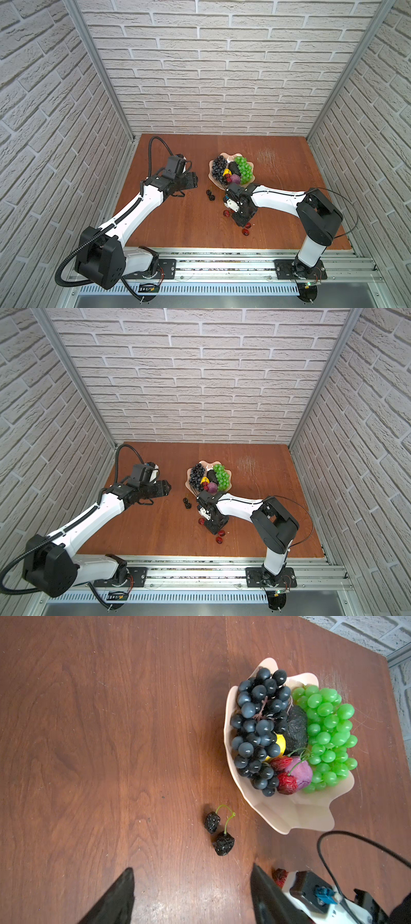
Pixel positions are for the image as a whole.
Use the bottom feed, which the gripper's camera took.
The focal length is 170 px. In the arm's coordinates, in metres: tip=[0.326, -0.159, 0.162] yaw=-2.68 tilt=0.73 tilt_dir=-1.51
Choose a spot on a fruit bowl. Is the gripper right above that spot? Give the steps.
Fruit bowl: pixel (298, 813)
Spot straight below the gripper: (155, 838)
Error right in the image ≈ 0.215 m
Error up in the image ≈ 0.030 m
Image right, in the arm's axes = (cos(yaw), sin(yaw)) = (cos(-2.68), sin(-2.68)) = (-0.895, -0.445)
Image up, in the arm's axes = (-sin(yaw), cos(yaw)) = (0.445, -0.895)
Move = error right * image right + error up * image up = 0.215 * (-0.895, -0.445) + 0.030 * (0.445, -0.895) = (-0.179, -0.123) m
Target = tip + move = (0.326, -0.159) + (-0.179, -0.123) = (0.147, -0.282) m
Length of the move = sqrt((-0.179)^2 + (-0.123)^2) = 0.217 m
Lined up (within 0.02 m)? 0.217 >= 0.02, so no
